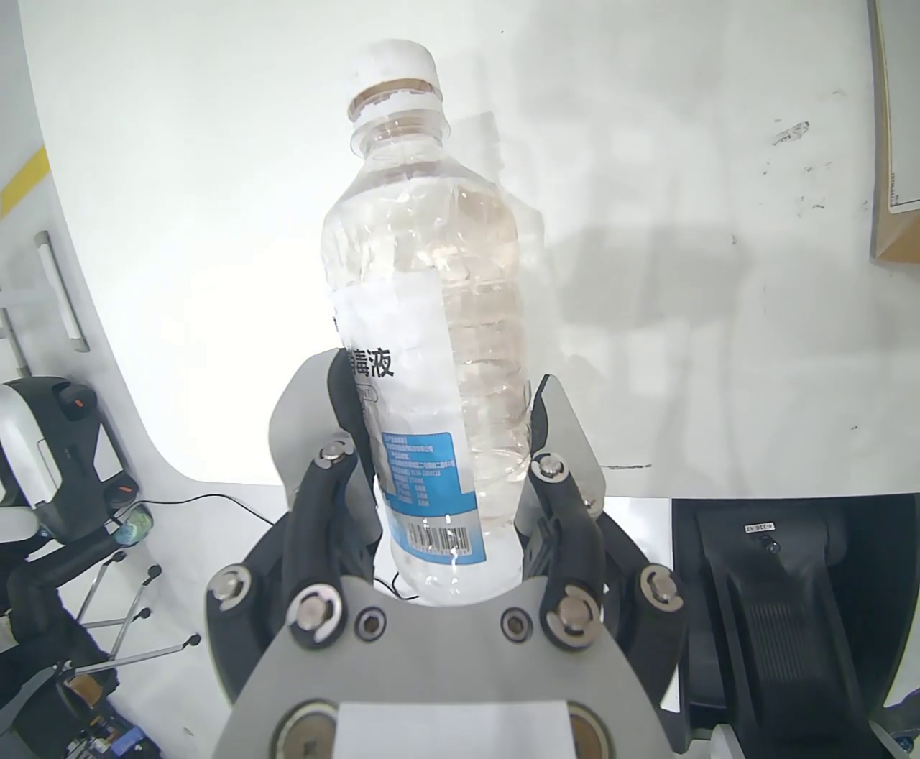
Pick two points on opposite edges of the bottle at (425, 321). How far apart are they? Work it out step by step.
Physical size ≈ 5.4 cm
Edge pixels: (342, 339), (518, 302)
Size in pixels = sqrt((518 - 342)^2 + (339 - 302)^2) = 180 px
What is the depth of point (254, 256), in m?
0.201
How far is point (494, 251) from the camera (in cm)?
9.6
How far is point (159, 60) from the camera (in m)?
0.182
